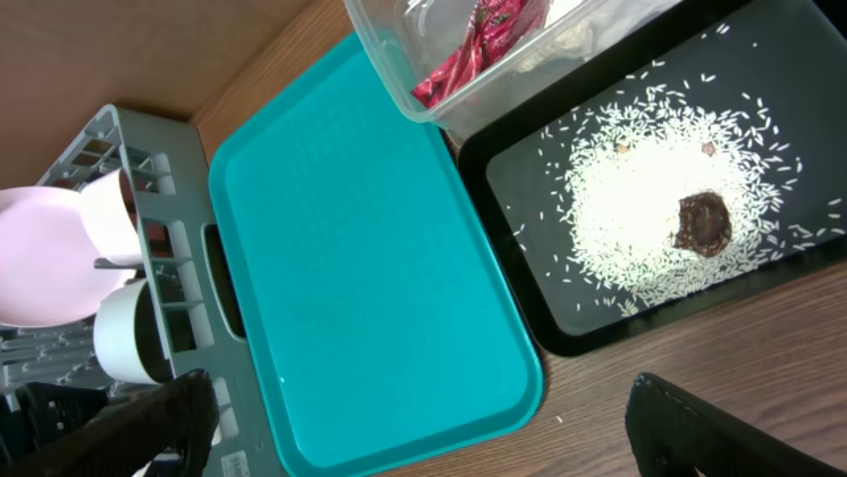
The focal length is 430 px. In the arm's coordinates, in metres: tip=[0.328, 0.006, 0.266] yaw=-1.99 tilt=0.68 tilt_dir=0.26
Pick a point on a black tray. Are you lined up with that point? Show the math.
Black tray: at (569, 333)
Spot straight below the gripper: (579, 308)
Error right in the picture ≈ -0.007 m
Error up in the picture ≈ -0.021 m
Picture right, in the arm's axes = (cos(yaw), sin(yaw)) = (cos(-1.99), sin(-1.99)) = (-0.407, -0.913)
Picture up, in the arm's axes = (-sin(yaw), cos(yaw)) = (0.913, -0.407)
Move = error right × picture right + error up × picture up = -0.007 × (-0.407, -0.913) + (-0.021) × (0.913, -0.407) = (-0.016, 0.015) m
New position = tip + move = (0.328, 0.006) + (-0.016, 0.015) = (0.312, 0.021) m
Length of the move = √((-0.016)² + 0.015²) = 0.022 m
Lined up (within 0.02 m)? 0.022 ≥ 0.02, so no
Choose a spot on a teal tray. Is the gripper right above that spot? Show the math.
Teal tray: at (399, 366)
Spot straight below the gripper: (579, 308)
Error right in the picture ≈ -0.164 m
Error up in the picture ≈ -0.062 m
Picture right, in the arm's axes = (cos(yaw), sin(yaw)) = (cos(-1.99), sin(-1.99)) = (-0.407, -0.913)
Picture up, in the arm's axes = (-sin(yaw), cos(yaw)) = (0.913, -0.407)
Move = error right × picture right + error up × picture up = -0.164 × (-0.407, -0.913) + (-0.062) × (0.913, -0.407) = (0.010, 0.175) m
New position = tip + move = (0.328, 0.006) + (0.010, 0.175) = (0.338, 0.181) m
Length of the move = √(0.010² + 0.175²) = 0.175 m
Lined up (within 0.02 m)? 0.175 ≥ 0.02, so no
